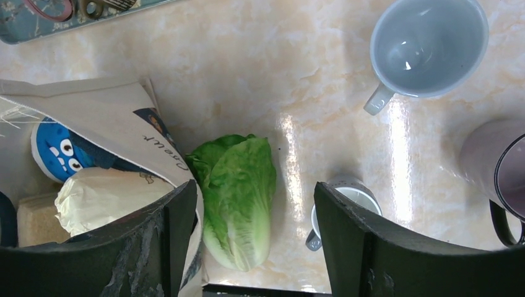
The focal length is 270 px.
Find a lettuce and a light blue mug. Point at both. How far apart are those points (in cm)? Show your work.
Lettuce: pixel (230, 165), depth ≈ 29.5 cm
Light blue mug: pixel (429, 43), depth ≈ 27.0 cm
Difference across the image ≈ 24.1 cm
Depth difference = 29.5 − 27.0 = 2.5 cm
Straight-line distance = √(difference across the image² + depth difference²) = √(24.1² + 2.5²) = 24.2 cm
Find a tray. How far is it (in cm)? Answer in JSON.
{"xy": [24, 27], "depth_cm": 44.6}
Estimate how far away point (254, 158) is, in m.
0.31
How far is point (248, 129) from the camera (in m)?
0.37
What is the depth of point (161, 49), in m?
0.39
